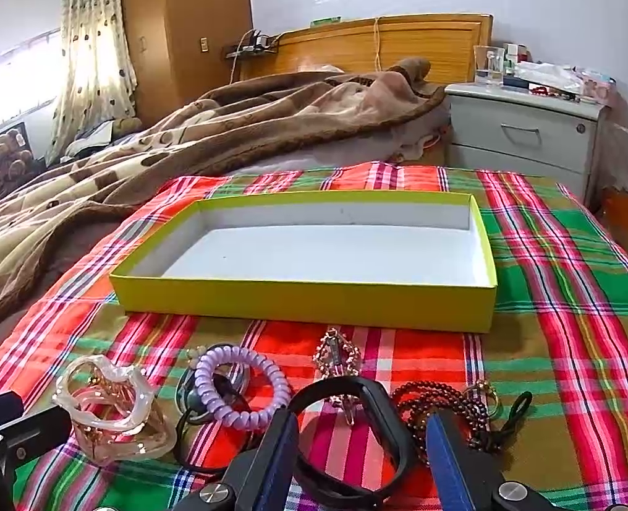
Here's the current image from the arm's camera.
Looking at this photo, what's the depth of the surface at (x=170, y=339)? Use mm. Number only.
249

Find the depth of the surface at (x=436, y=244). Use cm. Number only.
30.7

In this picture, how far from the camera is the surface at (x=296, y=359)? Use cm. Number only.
21.5

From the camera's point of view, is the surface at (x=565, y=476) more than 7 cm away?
Yes.

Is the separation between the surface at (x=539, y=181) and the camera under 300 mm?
No.

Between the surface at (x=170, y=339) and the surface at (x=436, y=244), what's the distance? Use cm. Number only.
22.0

